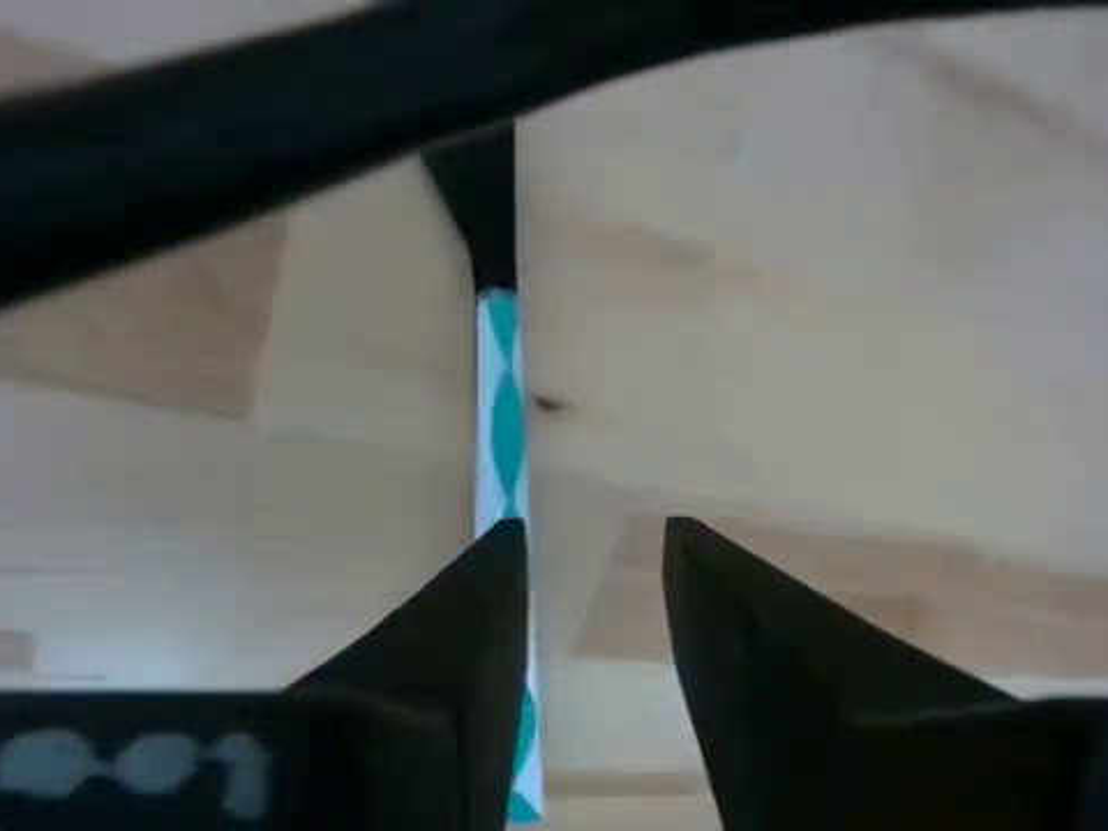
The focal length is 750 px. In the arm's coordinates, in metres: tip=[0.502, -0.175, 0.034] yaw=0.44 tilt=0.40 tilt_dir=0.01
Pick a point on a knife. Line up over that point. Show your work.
Knife: pixel (495, 428)
Spot straight below the gripper: (536, 457)
Offset right in the image ≈ -0.007 m
Offset up in the image ≈ 0.008 m
Image right, in the arm's axes = (cos(yaw), sin(yaw)) = (cos(0.44), sin(0.44)) = (0.905, 0.426)
Image up, in the arm's axes = (-sin(yaw), cos(yaw)) = (-0.426, 0.905)
Move = offset right × image right + offset up × image up = -0.007 × (0.905, 0.426) + 0.008 × (-0.426, 0.905) = (-0.010, 0.004) m
Target = tip + move = (0.502, -0.175) + (-0.010, 0.004) = (0.492, -0.171) m
Distance to move = √((-0.010)² + 0.004²) = 0.011 m
Already lined up (within 0.02 m)? 0.011 < 0.02, so yes
